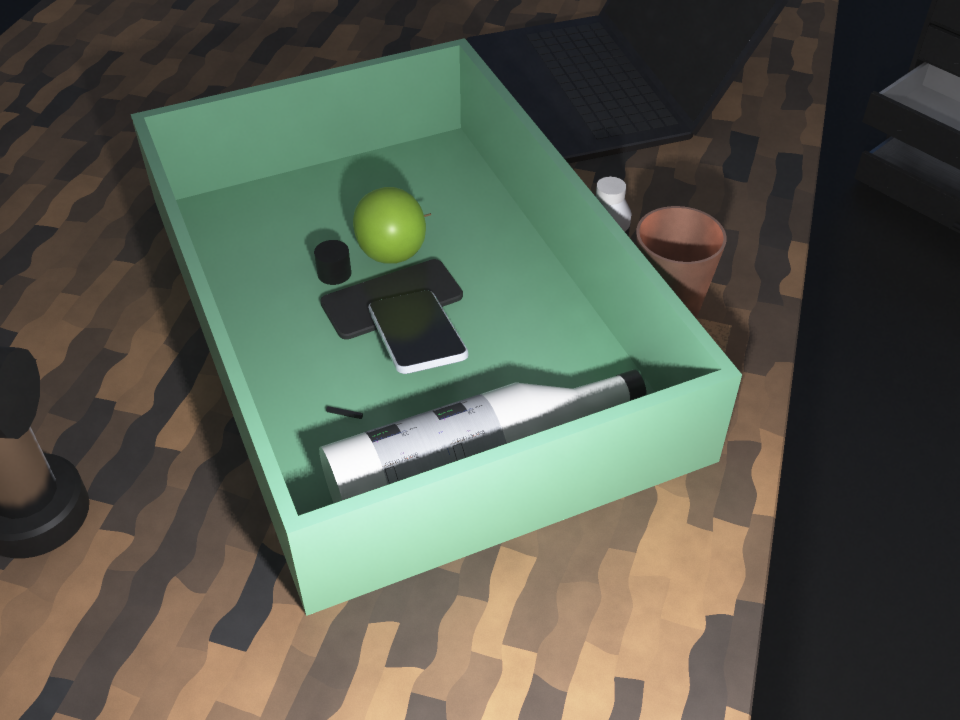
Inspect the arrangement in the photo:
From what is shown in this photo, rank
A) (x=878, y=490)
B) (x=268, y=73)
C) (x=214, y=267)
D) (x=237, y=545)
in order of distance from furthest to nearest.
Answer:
(x=878, y=490) > (x=268, y=73) > (x=214, y=267) > (x=237, y=545)

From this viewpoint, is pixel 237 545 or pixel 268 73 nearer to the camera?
pixel 237 545

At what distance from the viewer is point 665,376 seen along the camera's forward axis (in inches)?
39.82

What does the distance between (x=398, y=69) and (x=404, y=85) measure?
0.02 meters

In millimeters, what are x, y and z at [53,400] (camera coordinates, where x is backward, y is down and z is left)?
(-1040, 40, 418)

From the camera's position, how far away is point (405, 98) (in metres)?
1.29

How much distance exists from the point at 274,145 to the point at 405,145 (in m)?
0.17

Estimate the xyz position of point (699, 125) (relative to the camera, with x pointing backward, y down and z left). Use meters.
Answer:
(-1.325, -0.293, -0.274)

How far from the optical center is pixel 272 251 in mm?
1188

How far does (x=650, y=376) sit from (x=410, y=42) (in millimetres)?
704

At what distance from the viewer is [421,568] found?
90.1cm

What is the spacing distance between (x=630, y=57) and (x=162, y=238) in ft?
2.22

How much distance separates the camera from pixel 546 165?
112.8 centimetres

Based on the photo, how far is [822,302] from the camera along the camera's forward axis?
2.14m

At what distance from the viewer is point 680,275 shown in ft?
3.37

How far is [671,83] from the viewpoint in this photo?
1.37 metres

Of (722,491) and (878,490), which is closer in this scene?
(722,491)

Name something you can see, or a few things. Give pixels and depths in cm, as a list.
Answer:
- cylinder (332, 262): 112.6 cm
